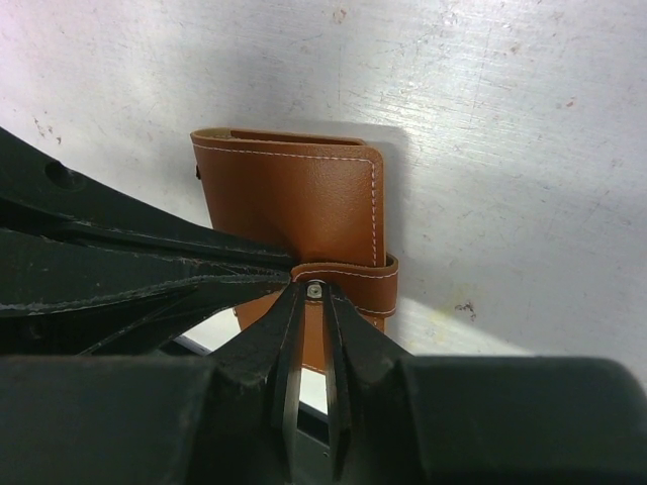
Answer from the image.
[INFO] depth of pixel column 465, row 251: 0.131 m
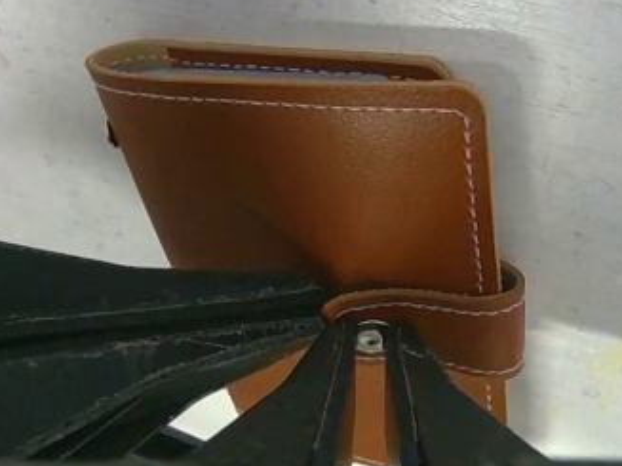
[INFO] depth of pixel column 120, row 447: 0.147 m
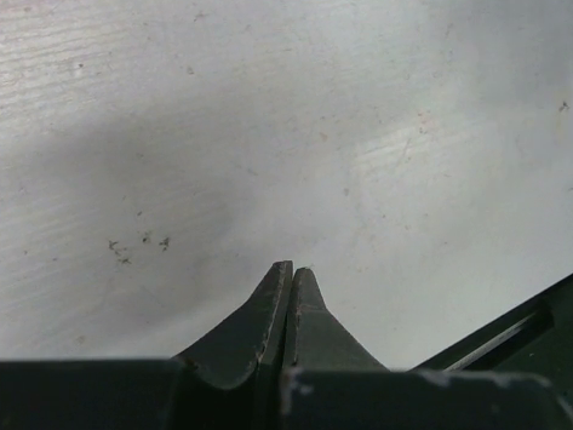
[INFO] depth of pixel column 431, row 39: 0.218 m
